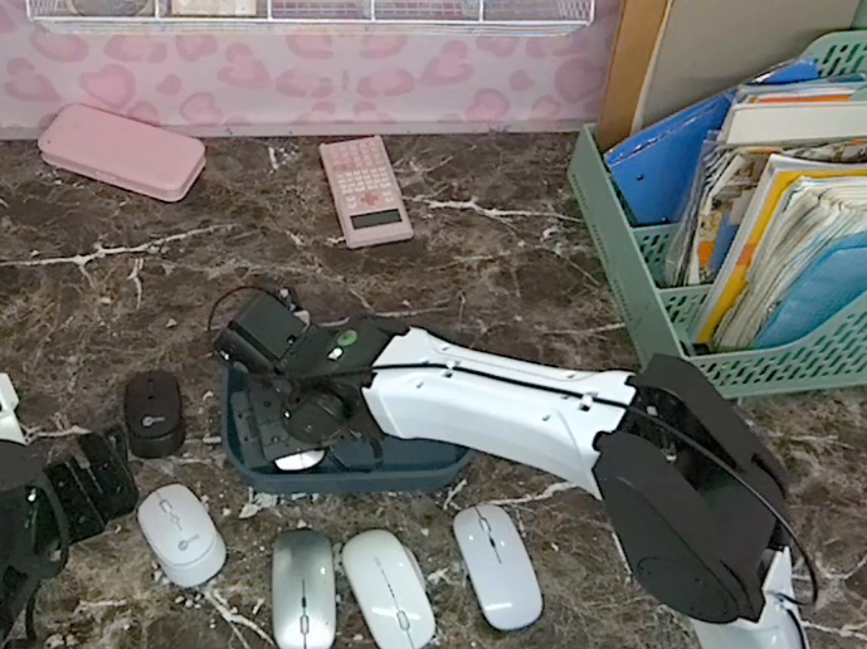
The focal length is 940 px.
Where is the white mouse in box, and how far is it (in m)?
(497, 561), 0.852 m
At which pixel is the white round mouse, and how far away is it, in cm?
(176, 526), 87.1 cm
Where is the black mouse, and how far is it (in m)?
(154, 400), 0.957 m
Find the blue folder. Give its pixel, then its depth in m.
(648, 174), 1.021 m
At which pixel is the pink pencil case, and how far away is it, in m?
(97, 144), 1.200 m
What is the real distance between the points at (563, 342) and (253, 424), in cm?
38.0
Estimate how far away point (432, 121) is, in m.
1.271
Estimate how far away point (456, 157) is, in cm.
120.3
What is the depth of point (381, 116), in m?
1.263
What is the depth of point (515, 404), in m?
0.572
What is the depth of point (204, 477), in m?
0.935
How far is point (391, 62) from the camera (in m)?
1.189
